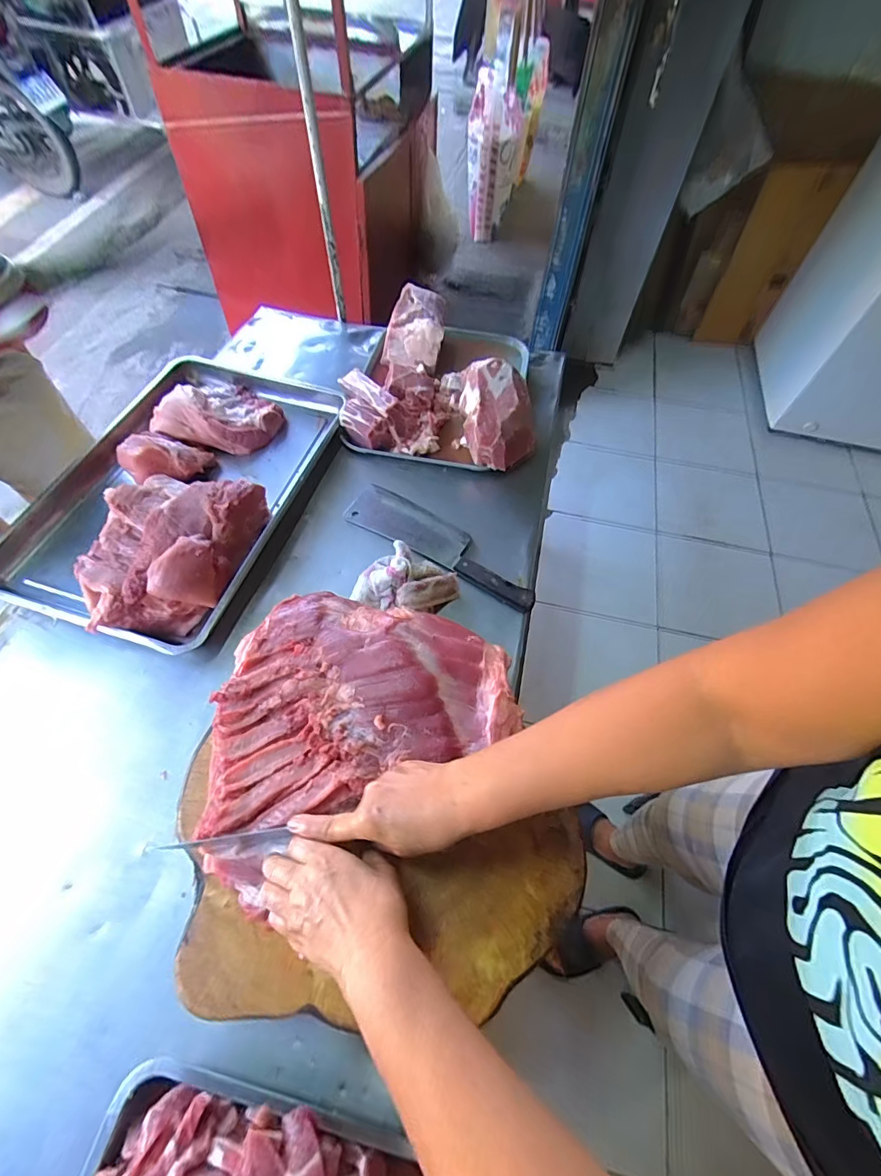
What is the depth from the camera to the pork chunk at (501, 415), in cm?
87.6
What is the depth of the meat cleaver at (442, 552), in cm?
77.5
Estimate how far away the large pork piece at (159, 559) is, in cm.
70.9
